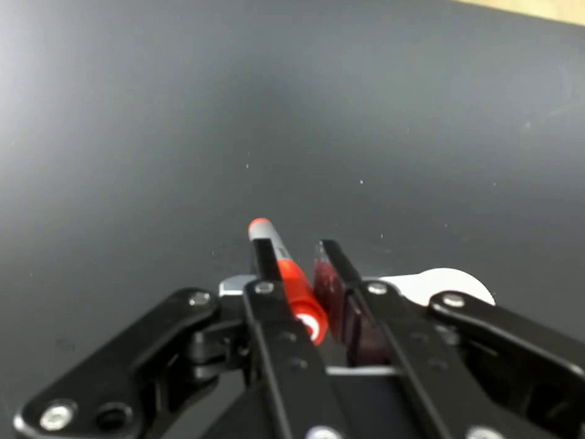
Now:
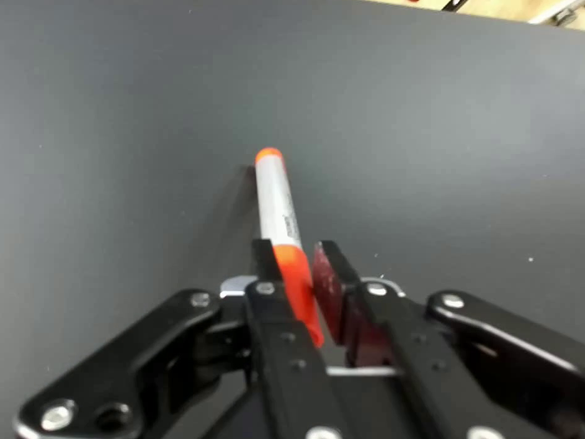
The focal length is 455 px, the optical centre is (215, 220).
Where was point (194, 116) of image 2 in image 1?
[162, 53]
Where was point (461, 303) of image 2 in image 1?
on the gripper
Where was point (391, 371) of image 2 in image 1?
on the gripper
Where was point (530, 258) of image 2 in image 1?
[358, 182]
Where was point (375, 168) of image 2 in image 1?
[269, 103]
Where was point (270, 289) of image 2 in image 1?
on the gripper
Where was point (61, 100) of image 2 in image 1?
[90, 34]
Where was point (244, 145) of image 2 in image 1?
[186, 75]
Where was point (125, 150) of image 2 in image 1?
[117, 68]
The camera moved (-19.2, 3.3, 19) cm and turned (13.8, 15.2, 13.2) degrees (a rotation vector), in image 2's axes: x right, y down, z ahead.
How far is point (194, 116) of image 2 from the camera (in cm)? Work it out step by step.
Match in image 1: (162, 53)
Lens distortion: small
With the camera's turn undone = (162, 53) rotated by (-13.8, -15.2, -13.2) degrees = (14, 192)
Parallax in x = 14 - 194 = -180 px
Pixels from centre = 14 - 215 = -201 px
Depth = (focal length * move right - pixels from centre * move ahead) / parallax = (455 * (-19.2) - (-201) * 19) / (-180) = (-8736 - (-3819)) / (-180) = -4917 / (-180) = 27.3 cm
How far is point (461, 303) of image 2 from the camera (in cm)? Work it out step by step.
Match in image 1: it moves with the camera, so can't triangulate
Depth ~ 11.8 cm
